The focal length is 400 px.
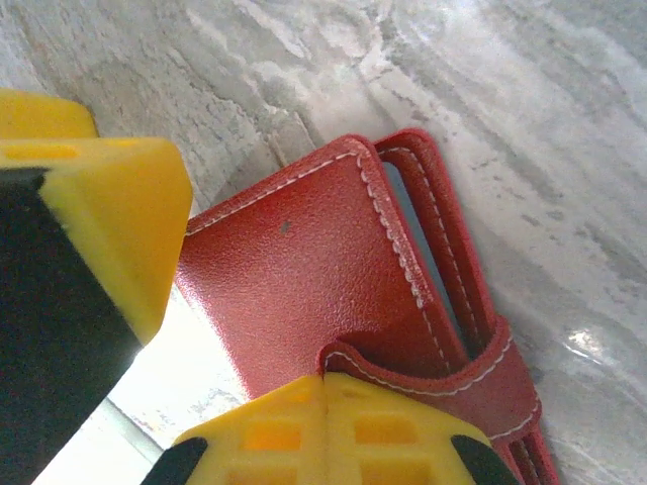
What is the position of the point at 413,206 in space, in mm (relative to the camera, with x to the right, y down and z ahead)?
(16, -7, 73)

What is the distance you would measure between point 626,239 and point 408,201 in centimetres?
3.4

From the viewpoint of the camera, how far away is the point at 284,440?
7.1 cm

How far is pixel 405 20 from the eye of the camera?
0.064m

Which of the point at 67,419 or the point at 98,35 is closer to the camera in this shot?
the point at 67,419

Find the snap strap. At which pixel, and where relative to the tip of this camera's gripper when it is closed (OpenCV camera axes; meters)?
[474,374], offset (0.026, -0.012, -0.023)

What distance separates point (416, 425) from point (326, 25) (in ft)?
0.237

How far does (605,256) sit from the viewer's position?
0.064m

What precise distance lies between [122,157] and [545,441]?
102 mm

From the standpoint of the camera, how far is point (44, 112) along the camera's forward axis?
110mm

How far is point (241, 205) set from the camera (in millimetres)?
85

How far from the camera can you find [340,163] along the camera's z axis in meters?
0.070

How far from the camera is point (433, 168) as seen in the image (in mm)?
70

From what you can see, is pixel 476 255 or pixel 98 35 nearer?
pixel 476 255

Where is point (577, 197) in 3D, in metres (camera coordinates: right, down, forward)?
(0.040, -0.007, 0.062)

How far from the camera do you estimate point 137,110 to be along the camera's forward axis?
10.4 cm

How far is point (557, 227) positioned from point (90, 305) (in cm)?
7.7
